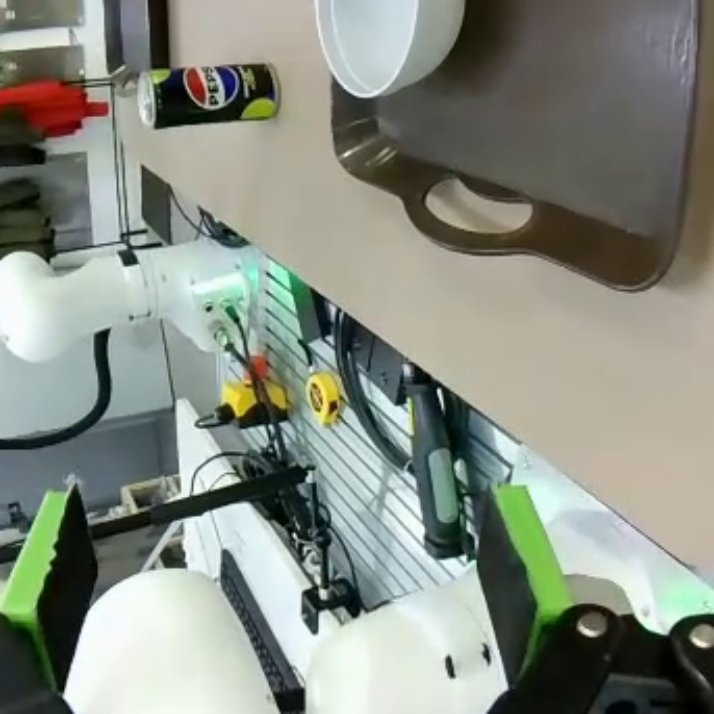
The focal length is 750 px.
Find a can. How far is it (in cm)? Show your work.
Pixel: (177, 96)
Endpoints: (138, 100), (277, 91)
Apparent span = sqrt((277 - 138)^2 + (100 - 91)^2) = 139 px
True span ≈ 12.1 cm
Depth = focal length * true span / apparent span = 750 * 12.1 / 139 = 65.3 cm
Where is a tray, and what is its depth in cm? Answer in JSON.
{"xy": [558, 107], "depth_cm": 34.2}
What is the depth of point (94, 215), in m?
4.665
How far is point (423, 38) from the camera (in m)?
0.355
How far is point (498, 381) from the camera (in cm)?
42.6
